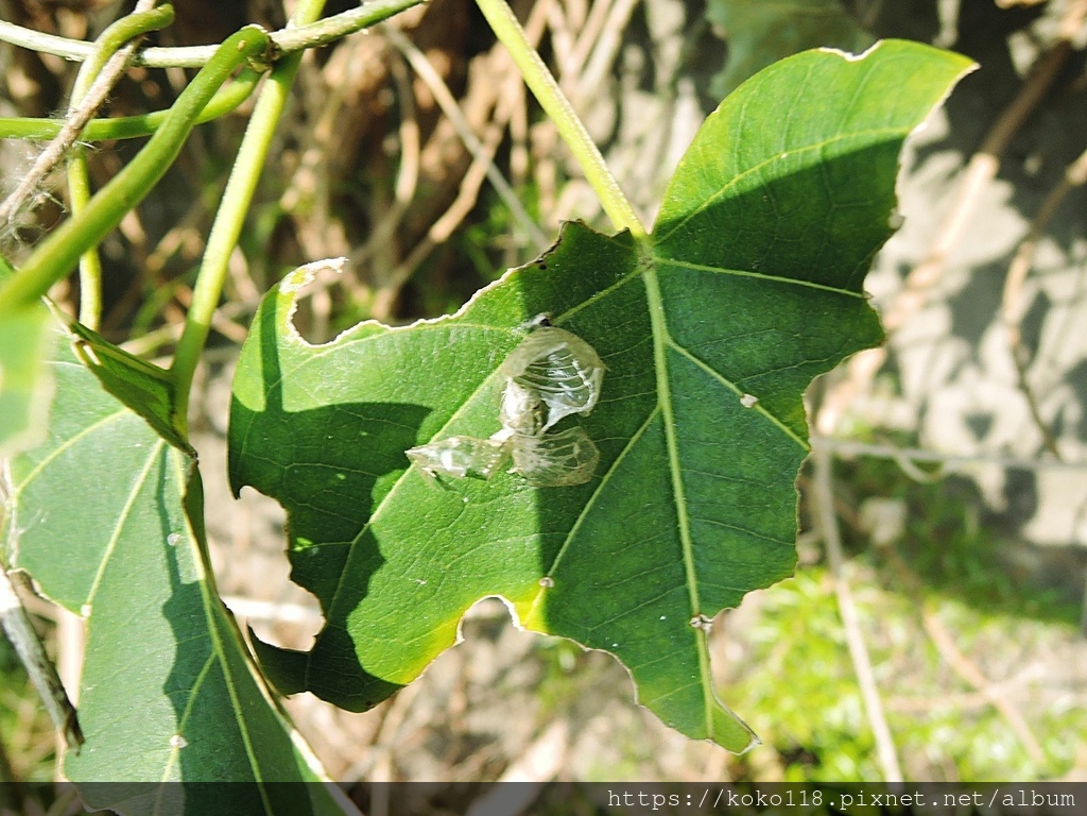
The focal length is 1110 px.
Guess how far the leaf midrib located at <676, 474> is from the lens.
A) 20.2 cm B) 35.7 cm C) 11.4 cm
C) 11.4 cm
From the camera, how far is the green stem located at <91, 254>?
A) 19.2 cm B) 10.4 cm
B) 10.4 cm
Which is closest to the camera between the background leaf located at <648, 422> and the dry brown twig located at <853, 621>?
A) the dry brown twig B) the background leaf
B) the background leaf
